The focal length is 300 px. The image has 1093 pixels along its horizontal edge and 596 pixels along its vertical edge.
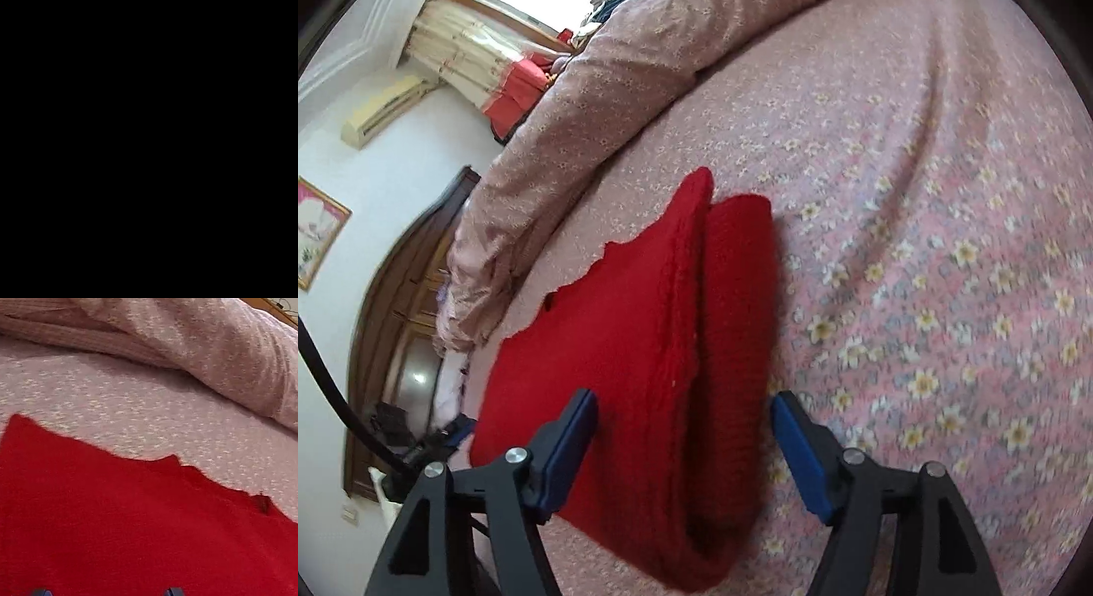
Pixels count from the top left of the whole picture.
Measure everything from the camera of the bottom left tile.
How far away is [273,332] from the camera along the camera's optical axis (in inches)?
19.75

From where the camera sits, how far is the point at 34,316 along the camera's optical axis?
0.314m

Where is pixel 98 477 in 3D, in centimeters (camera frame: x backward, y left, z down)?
(-22.0, 3.7, 2.2)

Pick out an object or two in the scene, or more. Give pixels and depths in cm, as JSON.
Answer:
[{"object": "red knit garment", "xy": [134, 561], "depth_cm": 17.5}]

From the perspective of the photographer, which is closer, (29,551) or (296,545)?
(29,551)

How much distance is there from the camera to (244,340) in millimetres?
431

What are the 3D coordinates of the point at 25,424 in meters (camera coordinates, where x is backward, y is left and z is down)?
(-0.235, 0.100, -0.022)

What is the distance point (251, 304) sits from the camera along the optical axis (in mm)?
2013

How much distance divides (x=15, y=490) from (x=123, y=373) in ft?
0.828

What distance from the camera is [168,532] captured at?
20.8cm

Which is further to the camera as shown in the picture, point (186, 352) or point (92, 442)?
point (186, 352)

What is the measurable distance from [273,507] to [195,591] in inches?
7.97

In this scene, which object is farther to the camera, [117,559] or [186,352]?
[186,352]

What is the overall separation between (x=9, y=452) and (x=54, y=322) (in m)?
0.202

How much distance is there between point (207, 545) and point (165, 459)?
10.1 centimetres

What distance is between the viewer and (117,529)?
188 mm

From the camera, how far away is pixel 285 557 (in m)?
0.274

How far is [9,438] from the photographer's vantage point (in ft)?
0.706
